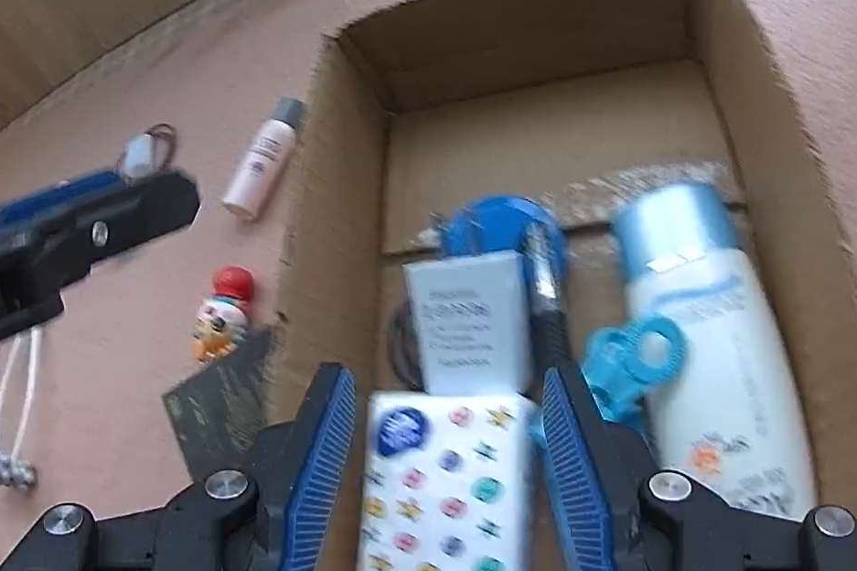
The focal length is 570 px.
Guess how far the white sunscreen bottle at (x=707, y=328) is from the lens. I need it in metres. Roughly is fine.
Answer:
About 0.15 m.
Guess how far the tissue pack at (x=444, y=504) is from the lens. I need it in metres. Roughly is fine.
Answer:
About 0.16 m.
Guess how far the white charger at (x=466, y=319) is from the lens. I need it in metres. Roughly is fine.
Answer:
About 0.18 m.
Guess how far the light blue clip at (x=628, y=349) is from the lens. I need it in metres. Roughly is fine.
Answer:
About 0.16 m.
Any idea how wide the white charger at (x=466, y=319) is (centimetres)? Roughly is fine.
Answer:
About 4 cm.
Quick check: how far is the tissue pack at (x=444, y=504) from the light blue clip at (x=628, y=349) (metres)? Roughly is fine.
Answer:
Close to 0.07 m.
